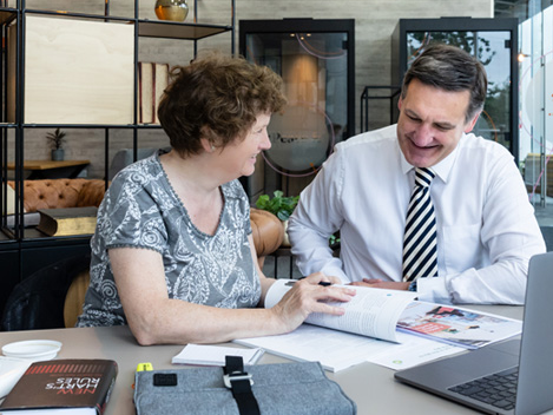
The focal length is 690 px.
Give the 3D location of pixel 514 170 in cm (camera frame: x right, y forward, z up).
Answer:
(75, 218, 12)

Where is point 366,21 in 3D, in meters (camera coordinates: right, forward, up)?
(1.13, 8.64, 2.34)

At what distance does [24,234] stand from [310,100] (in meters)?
5.08

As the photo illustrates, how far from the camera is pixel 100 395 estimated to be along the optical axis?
1.02 meters

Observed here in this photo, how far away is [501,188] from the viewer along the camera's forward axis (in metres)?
2.13

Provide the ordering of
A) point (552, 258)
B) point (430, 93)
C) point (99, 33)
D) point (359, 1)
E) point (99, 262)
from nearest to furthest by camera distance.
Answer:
point (552, 258), point (99, 262), point (430, 93), point (99, 33), point (359, 1)

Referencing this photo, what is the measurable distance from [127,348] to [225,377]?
43 centimetres

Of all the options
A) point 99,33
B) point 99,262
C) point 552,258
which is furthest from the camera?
point 99,33

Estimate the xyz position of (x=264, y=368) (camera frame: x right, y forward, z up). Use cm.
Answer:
(-2, 114, -27)

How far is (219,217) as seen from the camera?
1.80 meters

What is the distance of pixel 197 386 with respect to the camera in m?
1.05

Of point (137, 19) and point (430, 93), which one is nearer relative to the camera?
point (430, 93)

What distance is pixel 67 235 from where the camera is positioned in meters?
3.21

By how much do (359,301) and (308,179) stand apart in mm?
6556

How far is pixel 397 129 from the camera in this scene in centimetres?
216

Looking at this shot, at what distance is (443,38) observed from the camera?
24.8ft

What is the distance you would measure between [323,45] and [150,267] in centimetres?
656

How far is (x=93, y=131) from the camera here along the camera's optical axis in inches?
362

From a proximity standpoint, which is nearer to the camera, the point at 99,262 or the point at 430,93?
the point at 99,262

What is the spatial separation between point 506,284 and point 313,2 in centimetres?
734

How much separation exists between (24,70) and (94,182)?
70.3 inches

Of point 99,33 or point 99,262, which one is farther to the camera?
point 99,33

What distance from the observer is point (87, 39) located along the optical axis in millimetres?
3124
